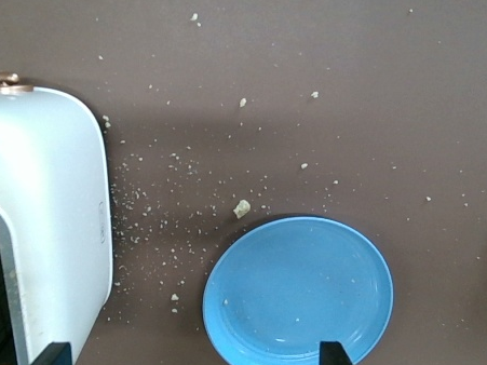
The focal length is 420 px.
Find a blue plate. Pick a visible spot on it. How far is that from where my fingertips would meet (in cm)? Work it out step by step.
Where the fingertips would meet: at (197, 350), depth ≈ 16.4 cm
Blue plate: at (302, 282), depth ≈ 44.6 cm
Ahead = object depth - fingertip depth = 44.6 - 16.4 = 28.2 cm
Right of the fingertips ≈ 9.4 cm
Down from the fingertips ≈ 3.3 cm
Distance = sqrt(ahead^2 + right^2 + down^2) = sqrt(28.2^2 + 9.4^2 + 3.3^2) = 29.9 cm
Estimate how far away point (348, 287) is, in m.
0.45
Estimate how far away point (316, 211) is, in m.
0.43
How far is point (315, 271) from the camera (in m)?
0.44
